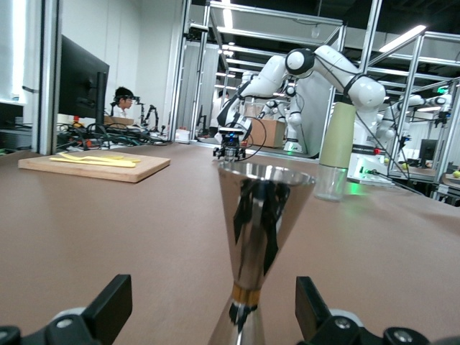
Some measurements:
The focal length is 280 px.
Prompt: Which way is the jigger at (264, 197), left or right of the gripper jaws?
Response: Confirmed: right.

